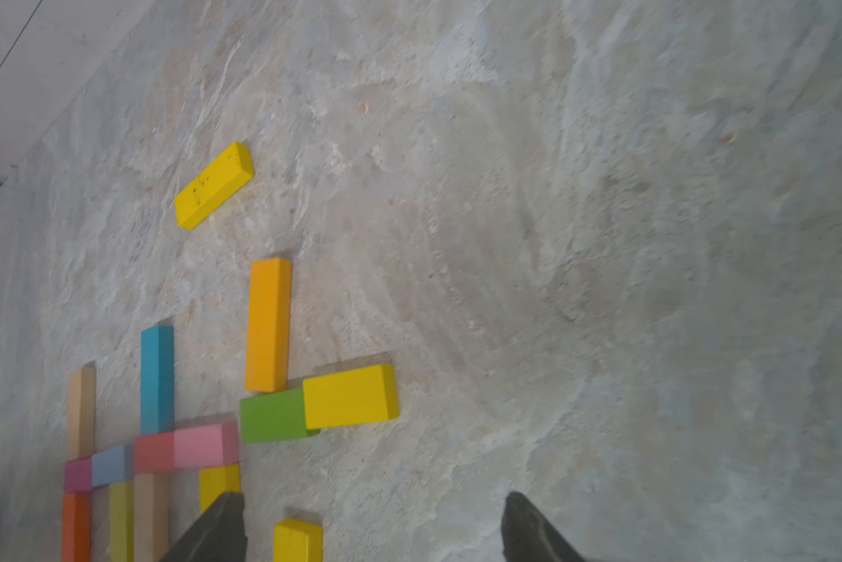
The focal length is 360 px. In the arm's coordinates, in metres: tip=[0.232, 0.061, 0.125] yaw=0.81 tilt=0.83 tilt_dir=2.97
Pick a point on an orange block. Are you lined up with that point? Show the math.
Orange block: pixel (268, 325)
Going straight down, the gripper lands at: (485, 442)
Error right in the picture ≈ -0.147 m
Error up in the picture ≈ 0.064 m
Picture right, in the arm's axes = (cos(yaw), sin(yaw)) = (cos(0.81), sin(0.81)) = (0.689, 0.724)
Picture up, in the arm's axes = (-sin(yaw), cos(yaw)) = (-0.724, 0.689)
Move = error right × picture right + error up × picture up = -0.147 × (0.689, 0.724) + 0.064 × (-0.724, 0.689) = (-0.148, -0.062) m
Goal = tip + move = (0.232, 0.061) + (-0.148, -0.062) = (0.084, -0.001) m
Distance to move = √((-0.148)² + (-0.062)²) = 0.160 m
Lined up (within 0.02 m)? 0.160 ≥ 0.02, so no
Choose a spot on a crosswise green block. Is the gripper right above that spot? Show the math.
Crosswise green block: pixel (274, 416)
Going straight down, the gripper lands at: (485, 442)
Error right in the picture ≈ -0.137 m
Error up in the picture ≈ 0.006 m
Picture right, in the arm's axes = (cos(yaw), sin(yaw)) = (cos(0.81), sin(0.81)) = (0.689, 0.724)
Picture up, in the arm's axes = (-sin(yaw), cos(yaw)) = (-0.724, 0.689)
Move = error right × picture right + error up × picture up = -0.137 × (0.689, 0.724) + 0.006 × (-0.724, 0.689) = (-0.099, -0.095) m
Goal = tip + move = (0.232, 0.061) + (-0.099, -0.095) = (0.133, -0.034) m
Distance to move = √((-0.099)² + (-0.095)²) = 0.137 m
Lined up (within 0.02 m)? 0.137 ≥ 0.02, so no
